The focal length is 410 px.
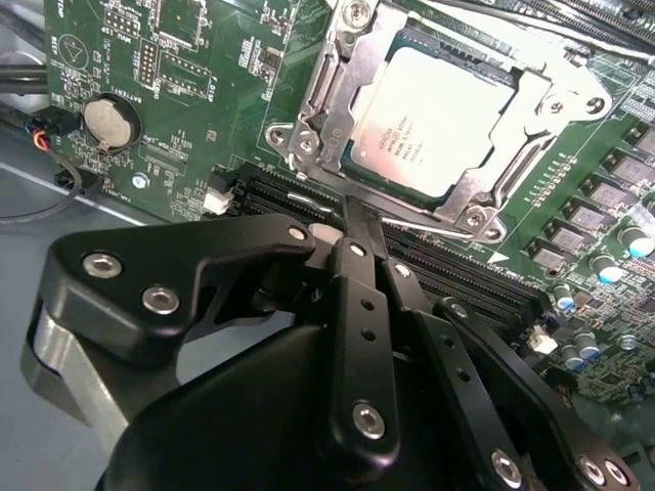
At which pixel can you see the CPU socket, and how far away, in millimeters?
[338,114], 143 millimeters

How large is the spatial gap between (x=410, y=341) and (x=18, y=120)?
0.691 ft

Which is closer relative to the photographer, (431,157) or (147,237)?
(147,237)

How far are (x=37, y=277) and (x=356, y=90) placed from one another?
136mm

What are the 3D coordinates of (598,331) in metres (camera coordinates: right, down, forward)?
(0.125, 0.041, 0.184)

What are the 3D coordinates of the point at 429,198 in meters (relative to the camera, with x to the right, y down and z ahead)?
(0.040, -0.017, 0.158)

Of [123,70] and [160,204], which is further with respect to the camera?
[160,204]

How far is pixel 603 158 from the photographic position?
14.1 cm

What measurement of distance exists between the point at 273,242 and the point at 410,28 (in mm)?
81

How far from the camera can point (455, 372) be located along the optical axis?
0.275 feet

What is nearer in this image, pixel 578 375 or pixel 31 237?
pixel 31 237

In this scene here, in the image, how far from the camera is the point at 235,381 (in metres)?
0.068

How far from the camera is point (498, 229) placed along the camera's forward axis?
0.163 meters

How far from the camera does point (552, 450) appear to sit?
0.080m

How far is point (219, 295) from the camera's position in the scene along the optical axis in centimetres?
9.3

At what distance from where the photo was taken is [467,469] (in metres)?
0.065

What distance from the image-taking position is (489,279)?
6.89 inches

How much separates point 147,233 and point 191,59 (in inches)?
3.72
